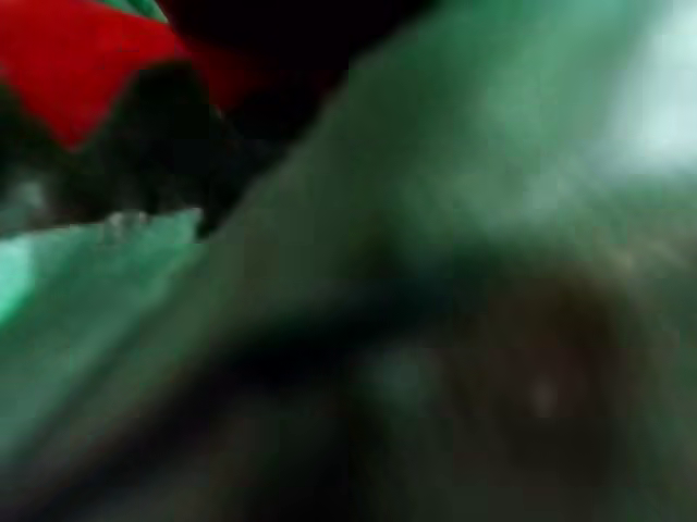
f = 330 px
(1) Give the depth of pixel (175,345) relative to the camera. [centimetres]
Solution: About 7.1 centimeters
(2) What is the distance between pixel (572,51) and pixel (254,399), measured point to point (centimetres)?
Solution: About 9.8 centimeters
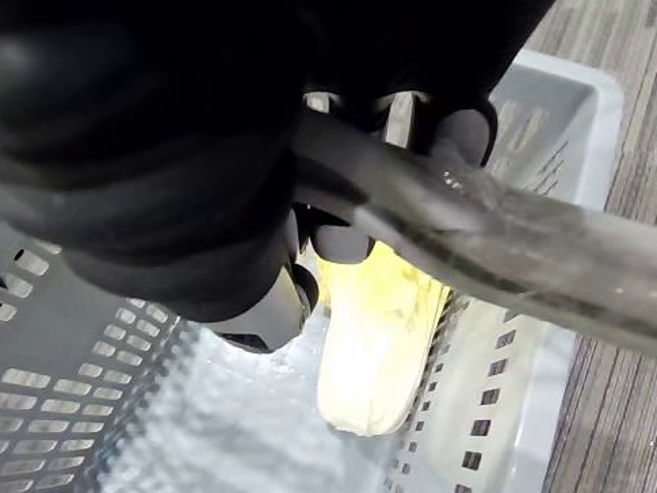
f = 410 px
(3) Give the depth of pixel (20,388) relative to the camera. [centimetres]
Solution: About 22.1 centimeters
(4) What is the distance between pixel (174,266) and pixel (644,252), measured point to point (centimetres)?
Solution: About 7.4 centimeters
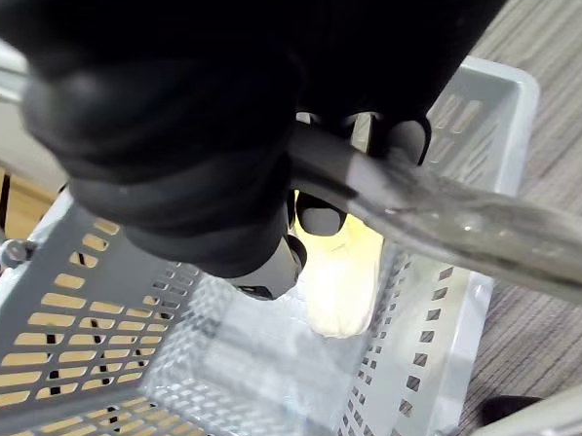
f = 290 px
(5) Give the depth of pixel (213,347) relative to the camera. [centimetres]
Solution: About 33.8 centimeters
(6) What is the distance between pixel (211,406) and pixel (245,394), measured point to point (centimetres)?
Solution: About 4.0 centimeters
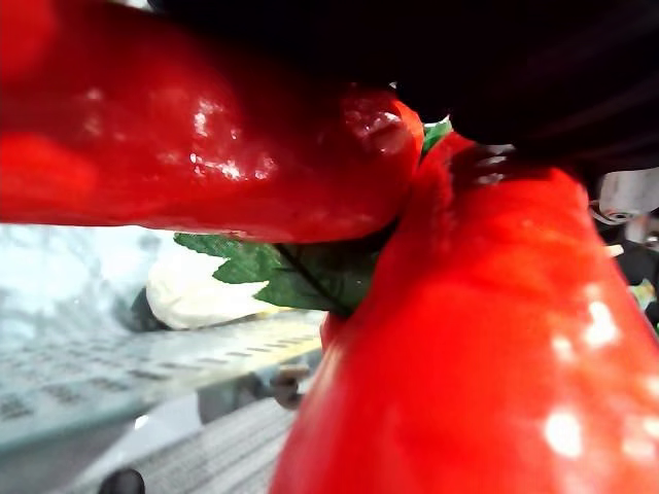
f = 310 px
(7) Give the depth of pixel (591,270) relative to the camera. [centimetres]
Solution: About 5.8 centimeters
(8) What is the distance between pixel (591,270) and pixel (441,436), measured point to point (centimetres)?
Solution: About 4.4 centimeters
